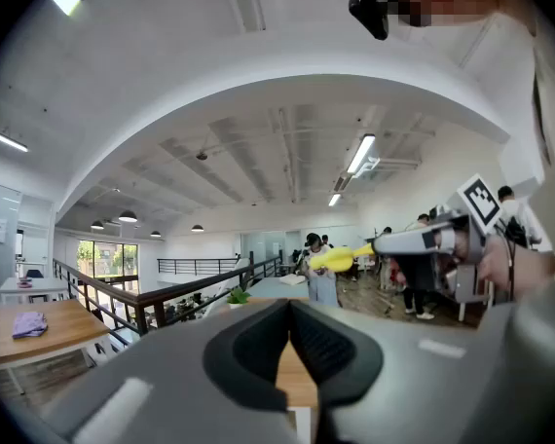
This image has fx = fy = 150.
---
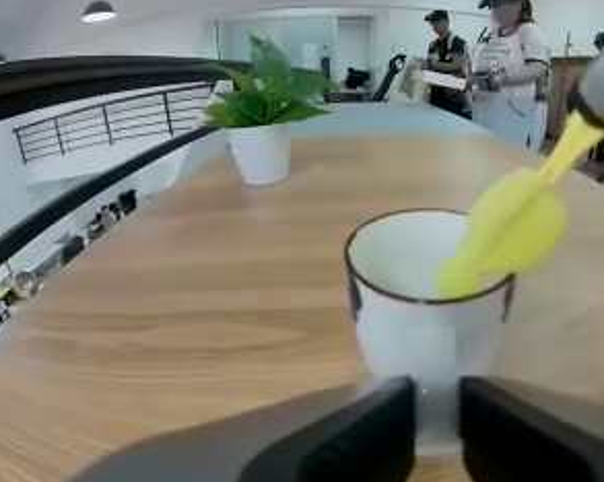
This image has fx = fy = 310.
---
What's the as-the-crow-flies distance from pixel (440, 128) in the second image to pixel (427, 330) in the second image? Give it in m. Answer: The segment joining pixel (440, 128) in the second image and pixel (427, 330) in the second image has a length of 1.01 m.
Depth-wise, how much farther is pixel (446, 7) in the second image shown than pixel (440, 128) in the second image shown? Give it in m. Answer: Pixel (446, 7) in the second image shown is more remote from the camera than pixel (440, 128) in the second image shown by 3.19 m.
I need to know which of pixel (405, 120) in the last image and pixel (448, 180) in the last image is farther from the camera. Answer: Of pixel (405, 120) in the last image and pixel (448, 180) in the last image, the more remote from the camera is pixel (405, 120) in the last image.
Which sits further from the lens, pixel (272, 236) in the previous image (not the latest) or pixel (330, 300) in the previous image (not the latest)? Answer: Of the two, pixel (330, 300) in the previous image (not the latest) and pixel (272, 236) in the previous image (not the latest), the farther is pixel (272, 236) in the previous image (not the latest).
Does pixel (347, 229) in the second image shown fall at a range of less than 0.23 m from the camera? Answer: no
